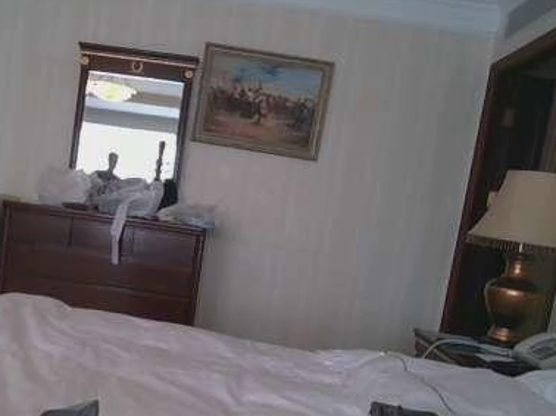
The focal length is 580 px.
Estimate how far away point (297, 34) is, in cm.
359.0
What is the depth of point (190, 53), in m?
3.63
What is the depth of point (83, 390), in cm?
110.2
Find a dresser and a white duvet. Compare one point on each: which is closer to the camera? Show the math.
Dresser: pixel (56, 247), depth: about 329.9 cm
White duvet: pixel (183, 393), depth: about 119.3 cm
Comparison: 119.3 < 329.9
Closer: white duvet
